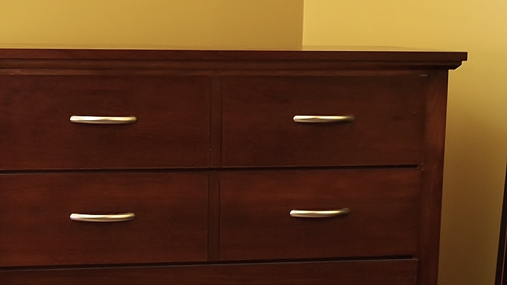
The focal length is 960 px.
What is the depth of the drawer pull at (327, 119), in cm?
184.2
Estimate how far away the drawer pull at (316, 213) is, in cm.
187.3
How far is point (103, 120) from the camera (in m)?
1.77
